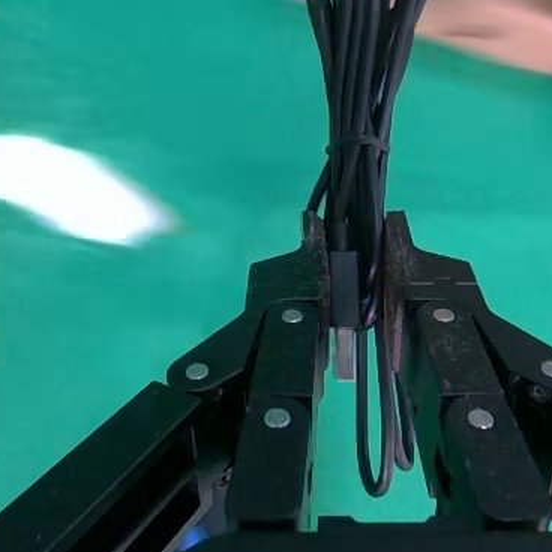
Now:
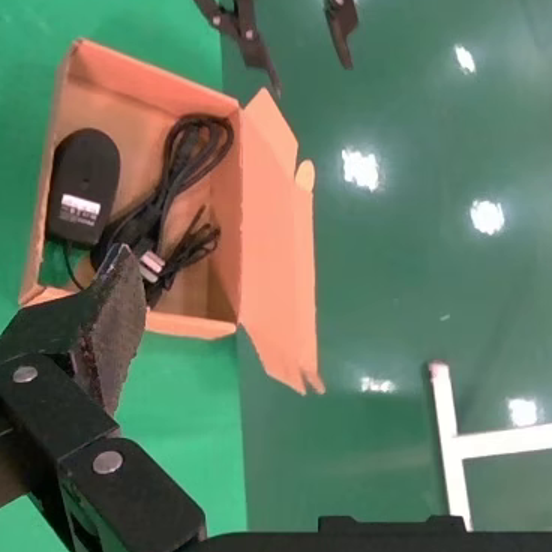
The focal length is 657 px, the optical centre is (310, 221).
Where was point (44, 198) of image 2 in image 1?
out of view
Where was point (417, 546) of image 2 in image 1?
on the gripper
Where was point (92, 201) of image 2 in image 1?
out of view
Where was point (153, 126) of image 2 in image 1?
out of view
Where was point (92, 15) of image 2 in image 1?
out of view
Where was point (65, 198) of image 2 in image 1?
out of view
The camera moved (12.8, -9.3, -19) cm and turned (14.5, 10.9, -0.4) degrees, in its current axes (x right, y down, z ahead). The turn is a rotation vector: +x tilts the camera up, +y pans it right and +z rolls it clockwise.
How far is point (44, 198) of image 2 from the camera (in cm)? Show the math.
In image 1: out of view, so can't triangulate
Depth ≈ 50.4 cm
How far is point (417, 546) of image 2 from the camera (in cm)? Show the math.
In image 1: it moves with the camera, so can't triangulate
Depth ≈ 7.0 cm
